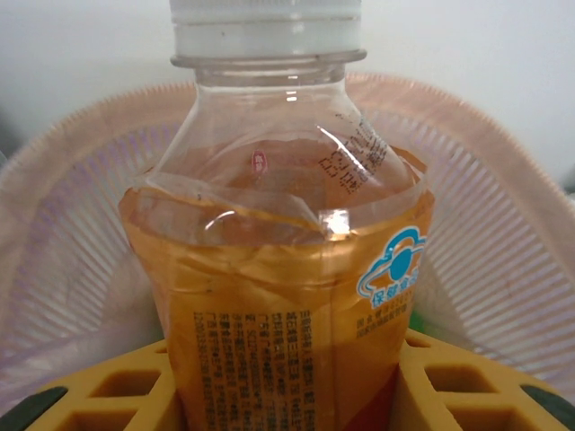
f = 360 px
Compute the depth of pixel (123, 154) in camera coordinates. (Unit: cm)
Approx. 18.9 centimetres
What's the range from the camera to pixel (100, 156) (cm)?
Approx. 17.9 centimetres
What depth would a depth sensor at the camera report for pixel (245, 387) (cm)?
Approx. 5.5 centimetres
From pixel (508, 74), how far is pixel (427, 135) (cm)?
Approx. 25.7 centimetres
What's the distance from my viewpoint to pixel (475, 22) (cm)?
Approx. 33.6 centimetres
dist pixel (100, 156) to pixel (245, 387) (cm)?
Approx. 16.1 centimetres
